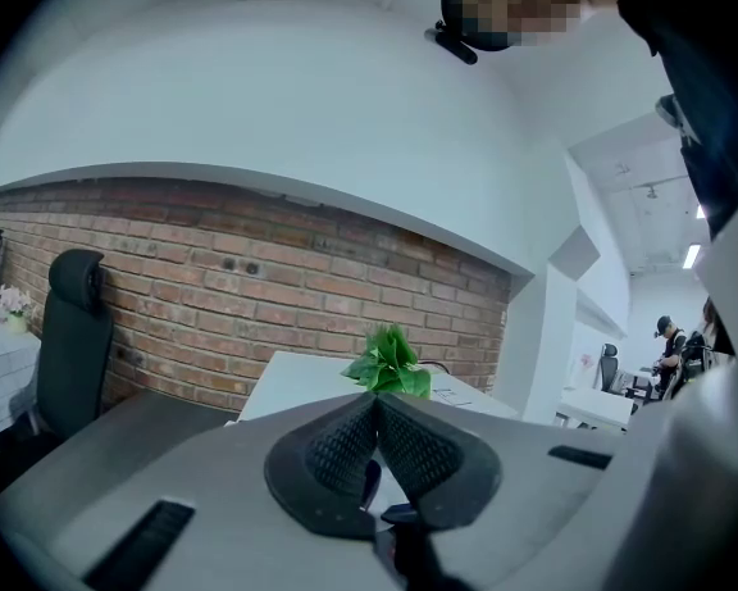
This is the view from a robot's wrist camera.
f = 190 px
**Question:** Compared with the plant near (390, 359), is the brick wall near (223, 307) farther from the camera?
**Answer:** Yes

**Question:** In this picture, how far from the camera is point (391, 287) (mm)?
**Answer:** 632 mm

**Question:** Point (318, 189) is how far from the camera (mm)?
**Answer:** 450 mm

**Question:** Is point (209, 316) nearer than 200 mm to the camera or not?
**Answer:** No

